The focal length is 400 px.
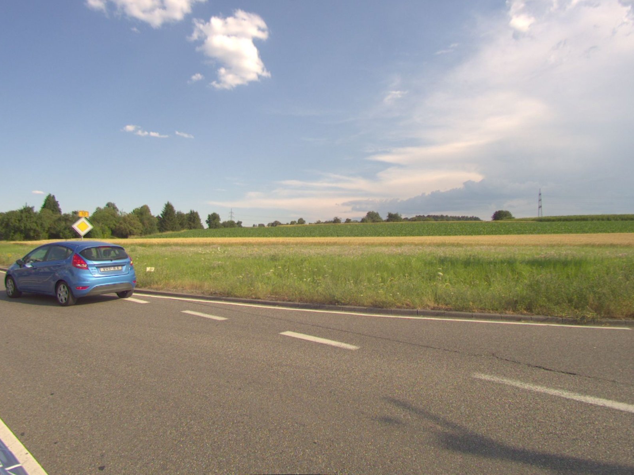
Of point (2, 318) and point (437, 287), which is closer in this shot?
point (2, 318)

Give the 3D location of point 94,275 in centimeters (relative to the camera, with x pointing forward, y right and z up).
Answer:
(796, -462, -76)

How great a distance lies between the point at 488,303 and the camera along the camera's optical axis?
854 cm

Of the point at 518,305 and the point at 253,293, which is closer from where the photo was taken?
the point at 518,305

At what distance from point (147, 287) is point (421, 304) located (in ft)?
19.7

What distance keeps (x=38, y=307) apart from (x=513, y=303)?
1023cm

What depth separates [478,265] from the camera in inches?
486

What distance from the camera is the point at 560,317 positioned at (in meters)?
7.41

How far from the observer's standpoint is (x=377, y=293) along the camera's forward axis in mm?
8767

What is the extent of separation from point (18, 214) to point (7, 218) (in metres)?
1.79

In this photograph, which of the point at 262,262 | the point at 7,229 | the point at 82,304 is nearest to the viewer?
the point at 82,304

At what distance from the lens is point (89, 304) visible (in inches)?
315

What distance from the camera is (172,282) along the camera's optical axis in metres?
11.8

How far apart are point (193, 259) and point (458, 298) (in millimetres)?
15387

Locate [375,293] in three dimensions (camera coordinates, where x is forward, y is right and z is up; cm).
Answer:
(893, 130, -120)

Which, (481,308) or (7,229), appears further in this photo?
(7,229)

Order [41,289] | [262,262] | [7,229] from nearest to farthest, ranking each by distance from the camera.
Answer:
[41,289] → [262,262] → [7,229]

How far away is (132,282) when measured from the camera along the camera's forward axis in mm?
8453

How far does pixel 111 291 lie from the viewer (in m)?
8.07

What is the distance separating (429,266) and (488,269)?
1.70m

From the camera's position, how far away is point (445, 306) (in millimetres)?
8351

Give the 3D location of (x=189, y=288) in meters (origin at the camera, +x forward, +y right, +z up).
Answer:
(10.81, -3.54, -1.38)

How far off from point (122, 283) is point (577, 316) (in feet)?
29.2
